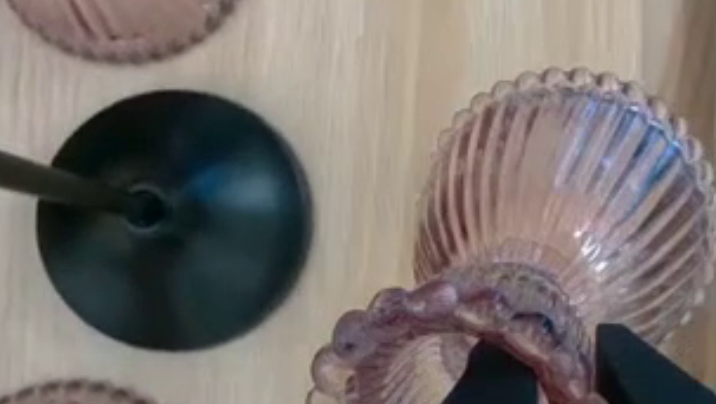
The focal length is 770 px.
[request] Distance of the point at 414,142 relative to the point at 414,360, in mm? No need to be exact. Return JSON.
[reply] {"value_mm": 115}
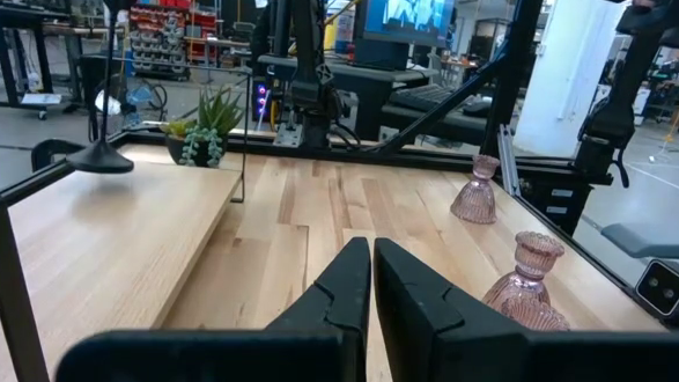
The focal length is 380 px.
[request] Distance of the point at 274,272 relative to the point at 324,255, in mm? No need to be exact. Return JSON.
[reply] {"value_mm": 66}
